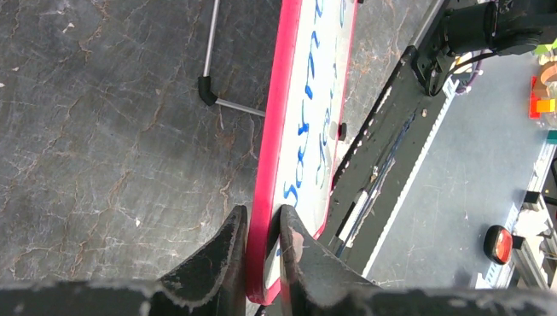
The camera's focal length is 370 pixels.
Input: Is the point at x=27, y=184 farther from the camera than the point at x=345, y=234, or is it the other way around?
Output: The point at x=345, y=234
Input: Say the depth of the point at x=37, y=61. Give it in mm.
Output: 242 mm
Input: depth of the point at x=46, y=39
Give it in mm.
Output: 245 mm
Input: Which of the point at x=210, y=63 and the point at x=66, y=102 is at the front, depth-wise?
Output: The point at x=66, y=102
